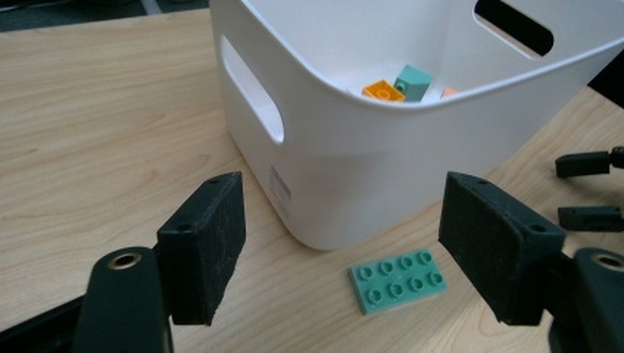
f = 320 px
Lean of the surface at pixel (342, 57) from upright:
3°
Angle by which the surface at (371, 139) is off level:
88°
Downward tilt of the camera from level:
52°
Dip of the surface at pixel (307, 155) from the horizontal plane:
86°
